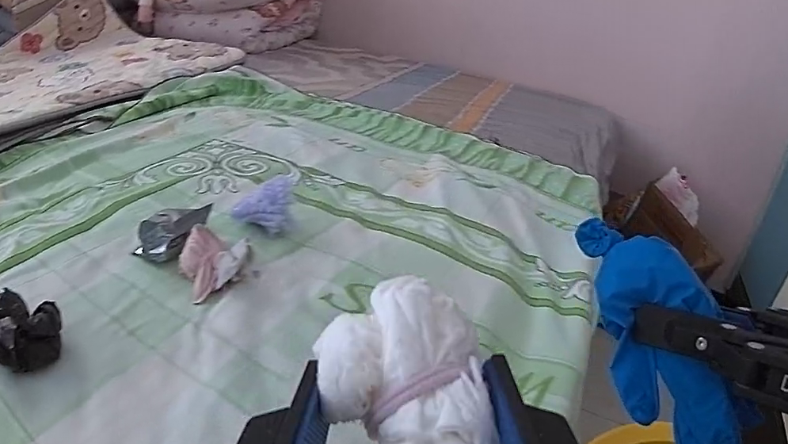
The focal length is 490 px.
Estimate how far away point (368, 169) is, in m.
0.743
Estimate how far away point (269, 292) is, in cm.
43.9
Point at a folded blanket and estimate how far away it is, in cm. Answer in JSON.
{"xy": [40, 87], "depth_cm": 84.4}
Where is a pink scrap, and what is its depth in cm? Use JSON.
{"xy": [211, 262], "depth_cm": 43.0}
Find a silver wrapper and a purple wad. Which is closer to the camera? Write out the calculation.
Silver wrapper: pixel (171, 230), depth ≈ 44.4 cm
Purple wad: pixel (266, 204), depth ≈ 50.9 cm
Comparison: 44.4 < 50.9
Closer to the camera: silver wrapper
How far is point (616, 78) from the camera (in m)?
1.458
